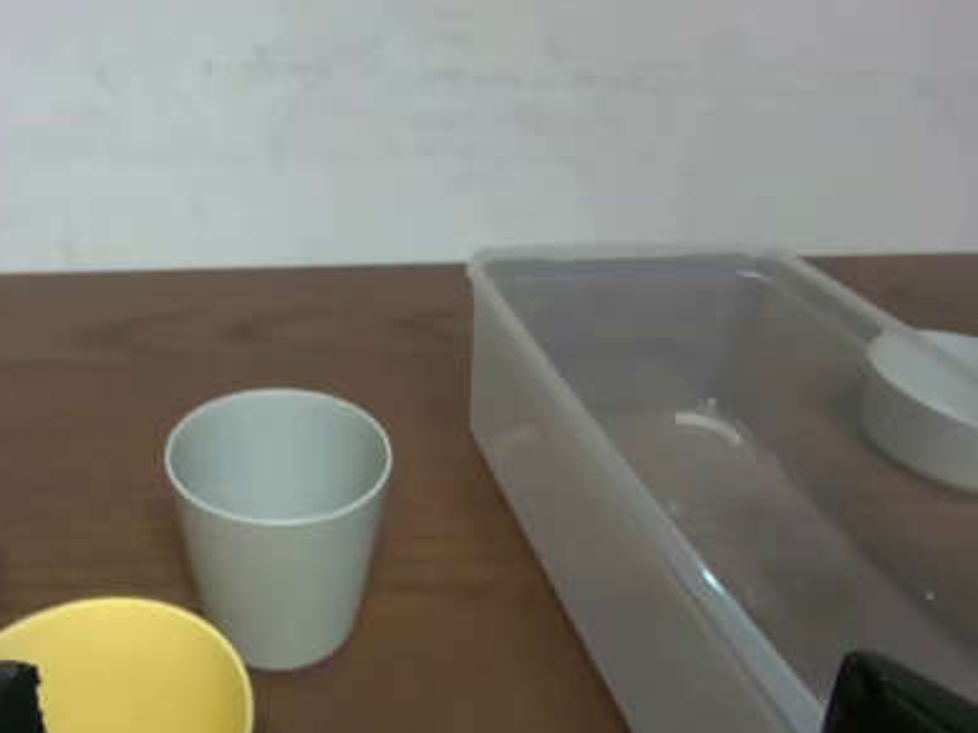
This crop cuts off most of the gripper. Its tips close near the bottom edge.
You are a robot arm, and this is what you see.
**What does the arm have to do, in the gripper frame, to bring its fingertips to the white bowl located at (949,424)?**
0.221 meters to the right, 0.082 meters down and 0.232 meters forward.

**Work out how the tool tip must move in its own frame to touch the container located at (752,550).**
0.156 meters to the right, 0.155 meters down and 0.244 meters forward.

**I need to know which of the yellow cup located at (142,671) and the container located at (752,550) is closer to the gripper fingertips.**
The yellow cup.

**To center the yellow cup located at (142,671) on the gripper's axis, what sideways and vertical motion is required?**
0.076 meters to the left and 0.093 meters down.

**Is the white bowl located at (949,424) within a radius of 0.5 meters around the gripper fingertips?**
Yes.

